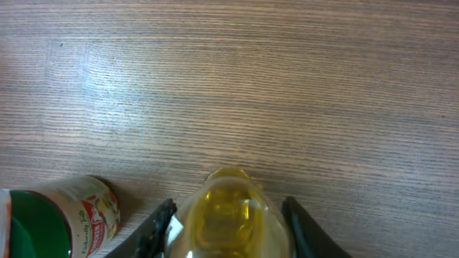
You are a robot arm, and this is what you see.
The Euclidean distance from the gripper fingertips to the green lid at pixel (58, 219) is 110 mm.
